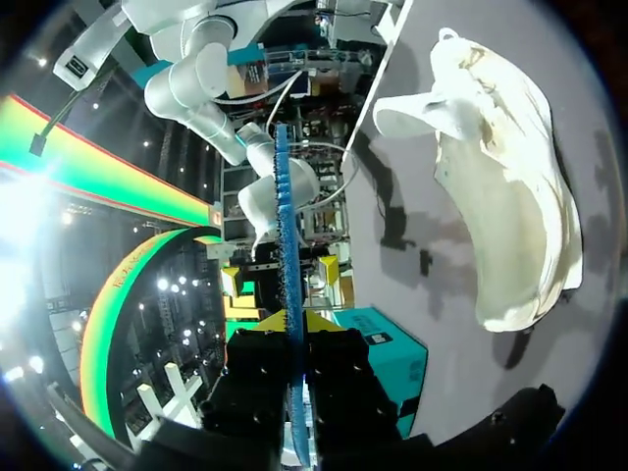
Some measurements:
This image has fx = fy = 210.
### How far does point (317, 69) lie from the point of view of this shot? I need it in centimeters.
175.8 centimeters.

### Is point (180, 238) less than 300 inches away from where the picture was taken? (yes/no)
Yes.

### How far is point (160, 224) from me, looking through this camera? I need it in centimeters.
432.8 centimeters.

